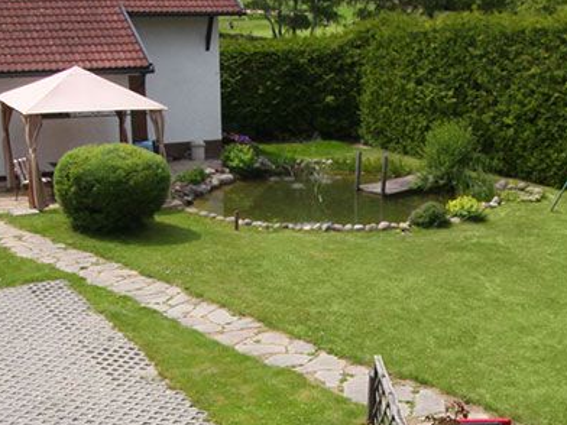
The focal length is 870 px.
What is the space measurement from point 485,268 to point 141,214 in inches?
214

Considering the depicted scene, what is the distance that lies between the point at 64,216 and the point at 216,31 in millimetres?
7196

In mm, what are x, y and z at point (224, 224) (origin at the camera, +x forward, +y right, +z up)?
(14668, -933, -220)

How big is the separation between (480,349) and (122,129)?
9852mm

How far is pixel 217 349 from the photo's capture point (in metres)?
9.30

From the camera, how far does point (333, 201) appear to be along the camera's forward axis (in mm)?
16733

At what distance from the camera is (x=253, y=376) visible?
28.0 ft

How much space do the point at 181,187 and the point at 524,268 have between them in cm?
735

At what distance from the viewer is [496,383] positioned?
8118mm

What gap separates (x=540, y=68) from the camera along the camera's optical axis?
55.0 ft

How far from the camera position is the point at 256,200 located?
55.4ft

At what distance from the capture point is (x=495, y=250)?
42.1 ft

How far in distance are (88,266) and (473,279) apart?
5.31 meters

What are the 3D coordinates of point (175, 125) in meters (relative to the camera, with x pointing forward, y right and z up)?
(20.22, -2.40, 1.99)

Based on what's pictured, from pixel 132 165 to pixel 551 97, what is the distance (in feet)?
27.1

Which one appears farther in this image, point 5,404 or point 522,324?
point 522,324

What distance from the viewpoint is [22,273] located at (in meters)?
11.9

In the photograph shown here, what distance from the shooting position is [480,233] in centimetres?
1391

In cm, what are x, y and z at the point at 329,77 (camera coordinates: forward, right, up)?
(2251, 126, 349)
